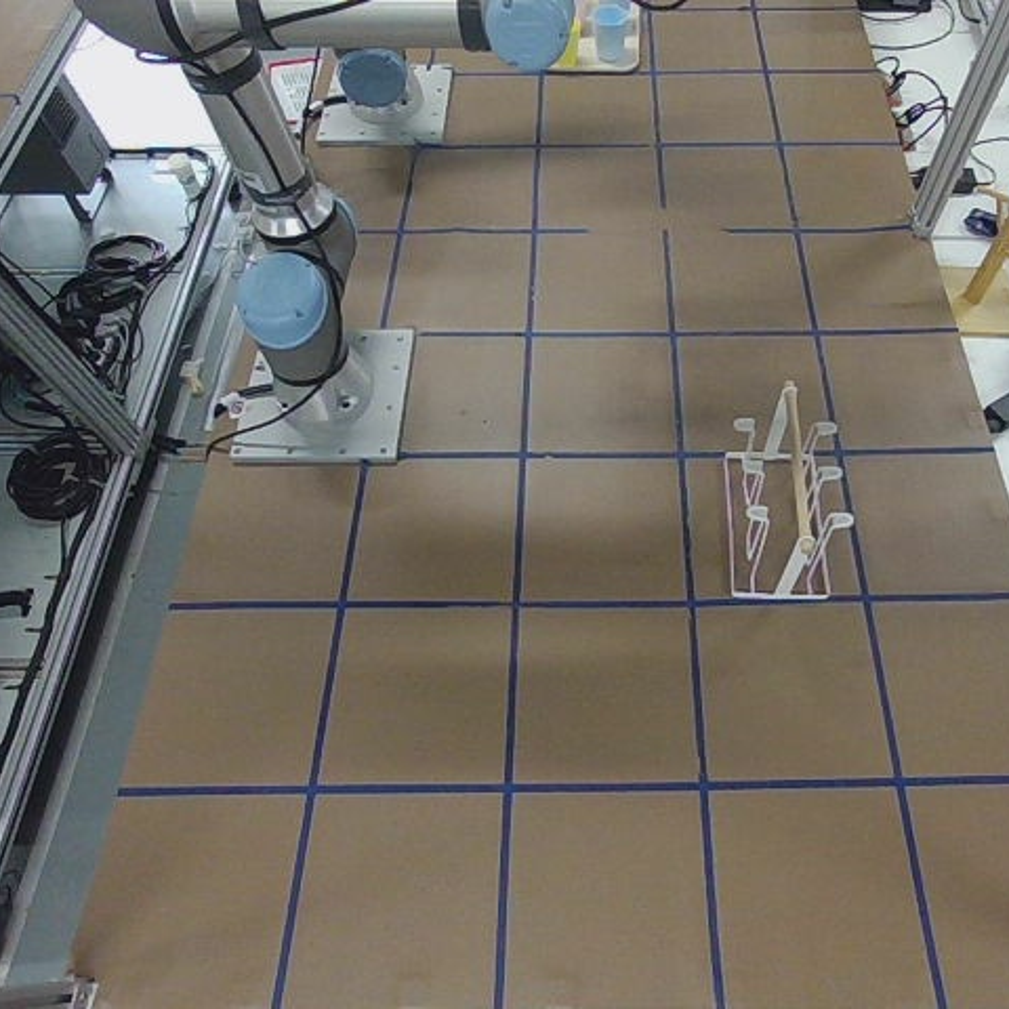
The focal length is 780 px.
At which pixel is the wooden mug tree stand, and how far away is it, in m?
(984, 297), 1.408 m
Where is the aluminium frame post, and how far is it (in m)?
(1005, 43), 1.100 m
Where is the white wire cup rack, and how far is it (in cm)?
(780, 526), 111.5 cm
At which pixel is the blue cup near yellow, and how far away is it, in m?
(610, 40), 1.631 m
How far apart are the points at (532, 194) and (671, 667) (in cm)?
93.8
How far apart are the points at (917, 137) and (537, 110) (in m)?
0.799
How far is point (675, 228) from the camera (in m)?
1.429
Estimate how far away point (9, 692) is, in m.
1.655
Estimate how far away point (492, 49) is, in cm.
70.8
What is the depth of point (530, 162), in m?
1.521
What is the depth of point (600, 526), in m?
1.123
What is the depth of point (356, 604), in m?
1.063
